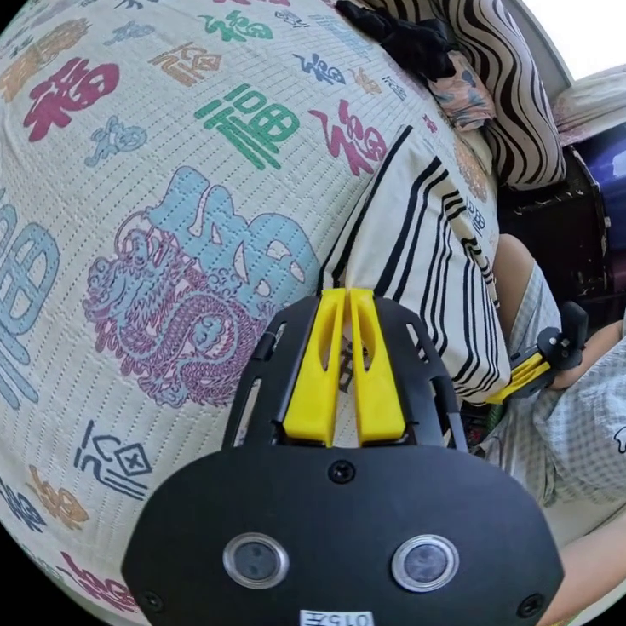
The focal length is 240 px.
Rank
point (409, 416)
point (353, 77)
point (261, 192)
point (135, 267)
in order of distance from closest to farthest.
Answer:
1. point (409, 416)
2. point (135, 267)
3. point (261, 192)
4. point (353, 77)

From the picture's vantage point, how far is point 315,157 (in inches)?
9.93

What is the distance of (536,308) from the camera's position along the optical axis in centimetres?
45.7

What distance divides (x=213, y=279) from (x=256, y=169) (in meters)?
0.12

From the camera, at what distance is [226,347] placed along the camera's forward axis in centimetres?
20.3

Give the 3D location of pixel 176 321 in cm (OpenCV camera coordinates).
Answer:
(-11.3, 0.9, 18.4)

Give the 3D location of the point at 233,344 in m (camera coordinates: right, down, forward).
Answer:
(-0.069, 0.028, 0.206)

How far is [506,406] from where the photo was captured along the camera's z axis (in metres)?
0.48

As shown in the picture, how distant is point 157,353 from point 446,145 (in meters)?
0.70

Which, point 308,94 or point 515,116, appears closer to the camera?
point 308,94

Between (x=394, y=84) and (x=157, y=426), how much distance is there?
2.338 ft

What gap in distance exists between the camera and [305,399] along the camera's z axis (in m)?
0.07

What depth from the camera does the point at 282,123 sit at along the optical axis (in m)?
0.23

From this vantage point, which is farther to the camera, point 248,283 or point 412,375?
point 248,283

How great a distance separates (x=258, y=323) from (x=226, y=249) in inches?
2.83

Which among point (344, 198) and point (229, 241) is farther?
point (344, 198)

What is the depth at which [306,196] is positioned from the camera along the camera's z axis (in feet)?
0.81

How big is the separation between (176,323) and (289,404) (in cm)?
15.3

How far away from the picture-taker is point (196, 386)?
7.43 inches

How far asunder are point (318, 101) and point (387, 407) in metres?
0.38

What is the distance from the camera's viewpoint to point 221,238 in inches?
8.03

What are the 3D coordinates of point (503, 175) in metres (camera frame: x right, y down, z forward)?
(0.678, -0.484, 0.586)

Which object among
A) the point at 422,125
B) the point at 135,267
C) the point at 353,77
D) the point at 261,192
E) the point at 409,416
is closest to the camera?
the point at 409,416
